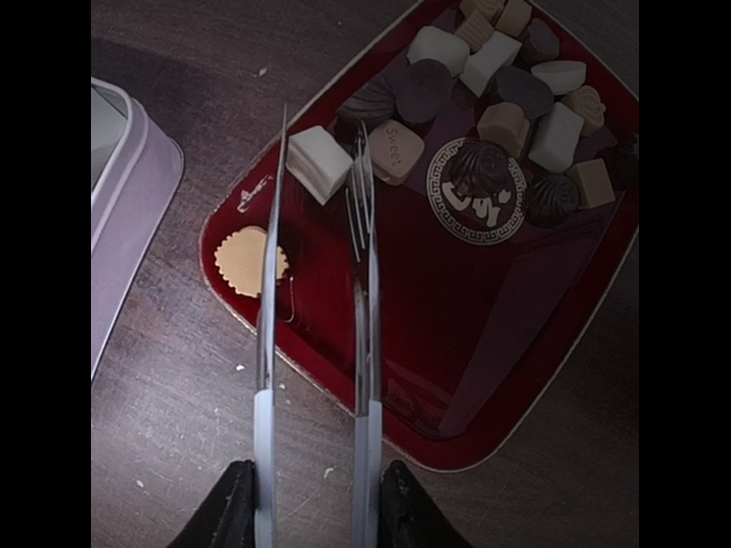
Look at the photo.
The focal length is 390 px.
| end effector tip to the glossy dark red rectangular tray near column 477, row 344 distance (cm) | 11.4 |
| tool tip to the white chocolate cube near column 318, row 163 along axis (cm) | 9.8 |
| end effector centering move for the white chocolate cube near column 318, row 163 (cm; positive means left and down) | [-0.1, -6.5] |
